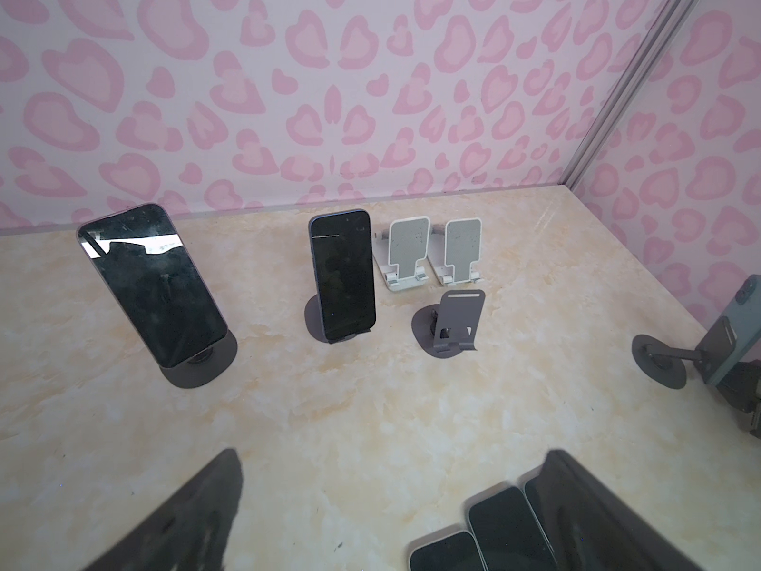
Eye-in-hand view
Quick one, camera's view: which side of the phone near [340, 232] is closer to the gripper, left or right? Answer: right
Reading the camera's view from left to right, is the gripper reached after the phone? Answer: yes
